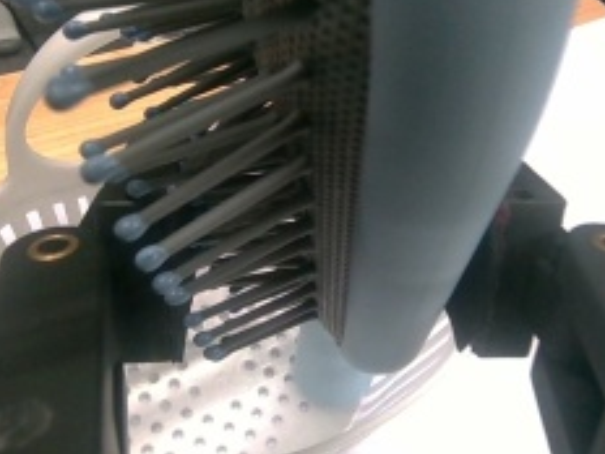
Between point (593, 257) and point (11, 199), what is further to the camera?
point (11, 199)

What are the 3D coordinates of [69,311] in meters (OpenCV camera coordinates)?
(-0.027, 0.010, 0.065)

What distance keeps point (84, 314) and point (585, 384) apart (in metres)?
0.063

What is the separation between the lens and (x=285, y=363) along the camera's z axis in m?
0.228

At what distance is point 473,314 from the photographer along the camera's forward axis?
0.307 feet

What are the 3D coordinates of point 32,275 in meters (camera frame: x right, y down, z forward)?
(-0.035, 0.006, 0.071)

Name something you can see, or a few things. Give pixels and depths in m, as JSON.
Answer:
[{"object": "perforated basket", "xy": [246, 403], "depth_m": 0.218}]

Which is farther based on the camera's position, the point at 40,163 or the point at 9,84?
the point at 9,84

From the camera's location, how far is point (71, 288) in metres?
0.069

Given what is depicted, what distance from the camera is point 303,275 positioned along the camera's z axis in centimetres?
9.2

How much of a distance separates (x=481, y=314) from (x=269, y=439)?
0.142 m

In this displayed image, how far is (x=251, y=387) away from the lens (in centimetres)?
22.1

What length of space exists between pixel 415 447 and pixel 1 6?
4.363 ft

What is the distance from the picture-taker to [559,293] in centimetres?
8.2

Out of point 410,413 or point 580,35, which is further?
point 580,35

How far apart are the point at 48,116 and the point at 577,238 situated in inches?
11.02

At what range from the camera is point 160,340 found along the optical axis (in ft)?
0.286

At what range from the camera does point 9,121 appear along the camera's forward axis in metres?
0.130
